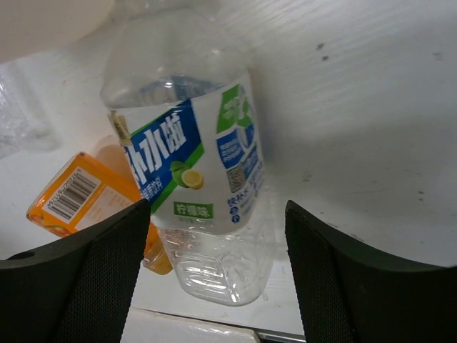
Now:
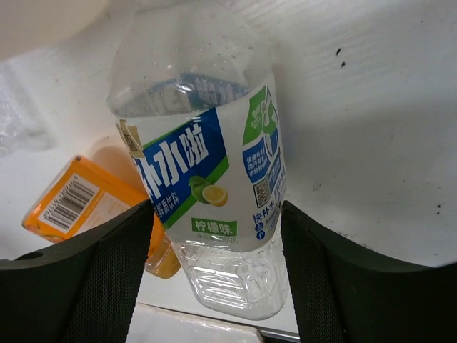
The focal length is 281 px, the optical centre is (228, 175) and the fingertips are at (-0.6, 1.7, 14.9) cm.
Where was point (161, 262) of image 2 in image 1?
[158, 257]
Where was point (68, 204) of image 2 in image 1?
[71, 194]
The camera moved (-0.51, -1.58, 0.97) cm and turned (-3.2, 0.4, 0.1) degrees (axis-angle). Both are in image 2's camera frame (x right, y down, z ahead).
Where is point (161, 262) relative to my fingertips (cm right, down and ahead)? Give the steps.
Match in image 1: (158, 257)
Lens distortion: small
With the camera's turn undone = (158, 257) rotated by (3.2, -0.4, -0.1) degrees = (157, 240)
Parallax in y = 240 - 262 = -22 px
Pixels from centre = 240 - 175 = 65 px
Depth = (focal length × move down - pixels from centre × move ahead) / parallax = (281 × (-1.58) - 65 × 0.97) / (-22) = (-443.98 - 63.05) / (-22) = -507.03 / (-22) = 23.0 cm
Right of the camera = (x - centre x) × depth / focal length = (161 - 228) × 23.0 / 281 = -5.5 cm
Down from the camera = (y - centre y) × depth / focal length = (262 - 175) × 23.0 / 281 = 7.1 cm
From the fingertips = (right, down, depth) - fingertips = (-5.5, 7.1, 23.0) - (-0.6, 1.7, 14.9) = (-4.9, 5.4, 8.1) cm
Is that point where the fingertips would close? no
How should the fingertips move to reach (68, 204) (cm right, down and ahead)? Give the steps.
Match in image 1: (71, 194)
Lens distortion: small
With the camera's turn undone = (71, 194) rotated by (3.2, -0.4, -0.1) degrees = (69, 179)
Parallax in y = 179 - 204 = -25 px
Pixels from centre = 179 - 175 = 4 px
Depth = (focal length × move down - pixels from centre × move ahead) / parallax = (281 × (-1.58) - 4 × 0.97) / (-25) = (-443.98 - 3.88) / (-25) = -447.86 / (-25) = 17.9 cm
Right of the camera ≈ -10.4 cm
Down from the camera ≈ 1.8 cm
From the fingertips = (right, down, depth) - fingertips = (-10.4, 1.8, 17.9) - (-0.6, 1.7, 14.9) = (-9.8, 0.1, 3.0) cm
Is that point where the fingertips would close? no
